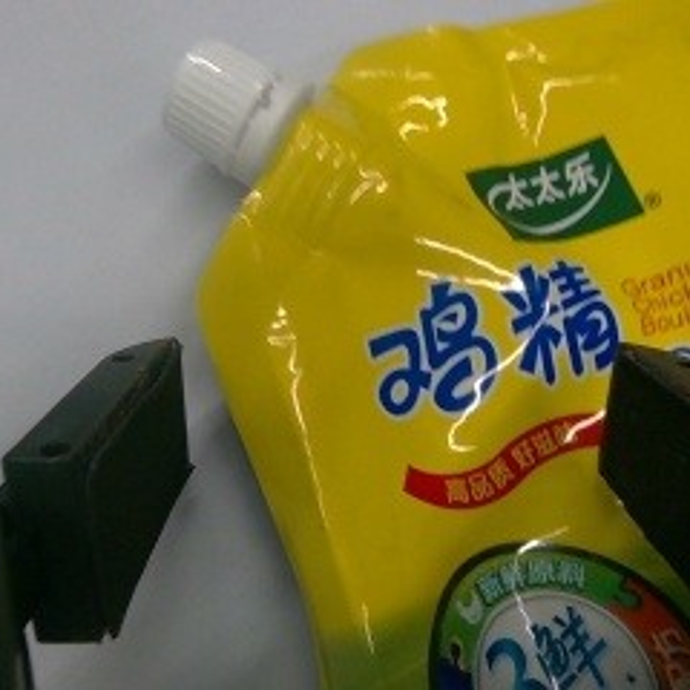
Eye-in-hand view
How broad is the cap? (Unit: millimeters)

Approximately 21 mm

